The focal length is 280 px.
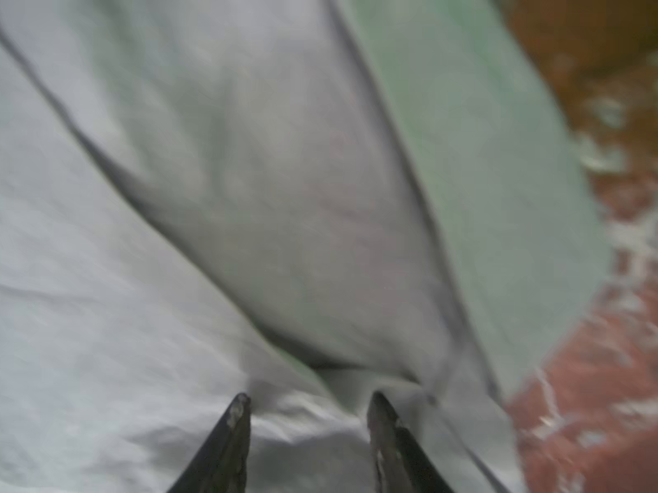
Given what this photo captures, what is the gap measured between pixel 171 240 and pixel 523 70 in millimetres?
108

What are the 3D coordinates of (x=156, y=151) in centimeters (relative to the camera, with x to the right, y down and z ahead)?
(-5.0, -2.6, 7.7)

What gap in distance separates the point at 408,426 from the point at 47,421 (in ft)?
0.471

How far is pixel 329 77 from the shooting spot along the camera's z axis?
73 millimetres

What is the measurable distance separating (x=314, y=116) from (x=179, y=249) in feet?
0.186

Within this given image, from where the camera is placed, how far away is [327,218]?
3.26 inches

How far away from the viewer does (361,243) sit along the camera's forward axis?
8.5 cm

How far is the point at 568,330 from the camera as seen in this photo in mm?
91

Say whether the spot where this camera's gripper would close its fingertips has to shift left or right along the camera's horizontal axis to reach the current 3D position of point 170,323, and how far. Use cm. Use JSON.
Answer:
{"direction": "left", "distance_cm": 4.6}

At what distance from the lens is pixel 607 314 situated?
0.296 feet

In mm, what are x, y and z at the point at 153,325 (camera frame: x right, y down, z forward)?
(-62, 26, 92)

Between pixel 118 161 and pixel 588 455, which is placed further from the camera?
pixel 588 455

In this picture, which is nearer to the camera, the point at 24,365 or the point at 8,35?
the point at 8,35

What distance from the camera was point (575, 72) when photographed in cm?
7.6

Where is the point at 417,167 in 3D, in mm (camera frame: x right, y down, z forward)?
(24, -20, 79)

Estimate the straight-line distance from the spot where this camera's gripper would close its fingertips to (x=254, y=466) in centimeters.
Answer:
4.7

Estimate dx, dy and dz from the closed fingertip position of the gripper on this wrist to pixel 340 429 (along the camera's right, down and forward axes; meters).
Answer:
(0.013, 0.018, 0.018)

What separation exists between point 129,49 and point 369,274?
0.088 m

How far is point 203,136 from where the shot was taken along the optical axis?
0.249 feet

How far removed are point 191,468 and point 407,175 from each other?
8.7 centimetres

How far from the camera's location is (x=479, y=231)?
0.084m

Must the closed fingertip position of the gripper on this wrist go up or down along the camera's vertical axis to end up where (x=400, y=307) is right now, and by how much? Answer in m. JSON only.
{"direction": "up", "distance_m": 0.033}

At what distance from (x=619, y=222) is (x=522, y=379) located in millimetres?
52

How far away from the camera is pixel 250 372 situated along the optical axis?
0.330 ft
